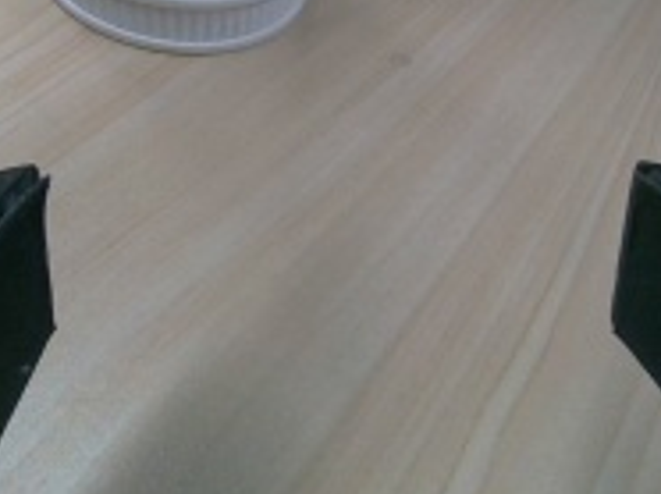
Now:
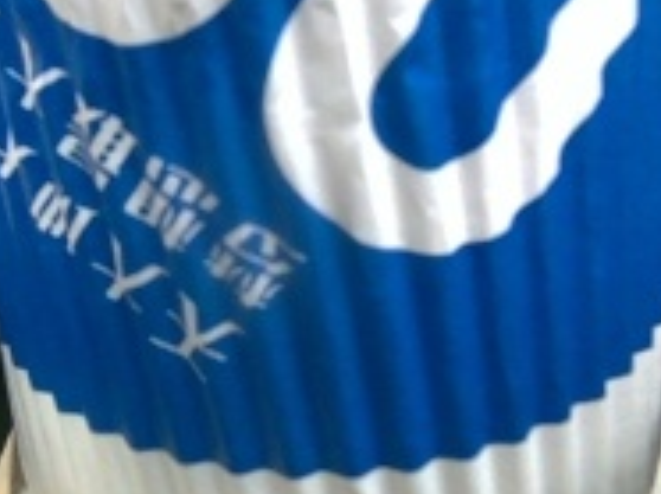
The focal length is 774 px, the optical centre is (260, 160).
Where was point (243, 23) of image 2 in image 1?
out of view
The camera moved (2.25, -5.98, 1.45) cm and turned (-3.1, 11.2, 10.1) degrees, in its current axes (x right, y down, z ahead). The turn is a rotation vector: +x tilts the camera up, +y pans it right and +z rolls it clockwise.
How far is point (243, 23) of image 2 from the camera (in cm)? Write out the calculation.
Same point in image 1: out of view, so can't triangulate
Estimated depth: about 4.5 cm
